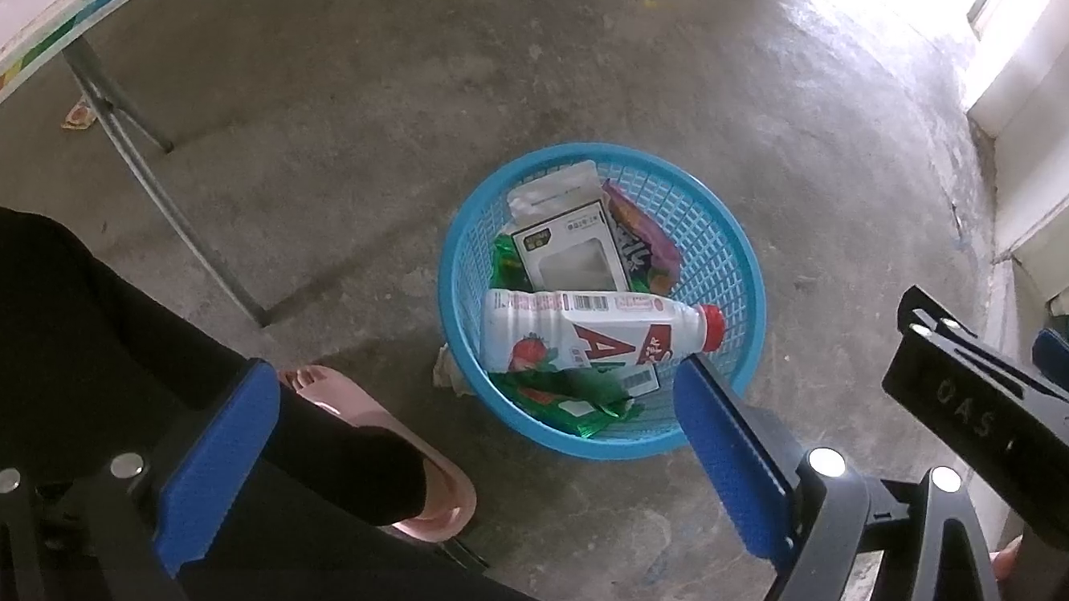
If the image were flipped so that up becomes down, which side of the pink slipper would the red cap seen at (714,318) be on, right or left? Answer: Right
Would shifting the red cap seen at (714,318) a little to the left in the picture bring it closer to the pink slipper there? Answer: Yes
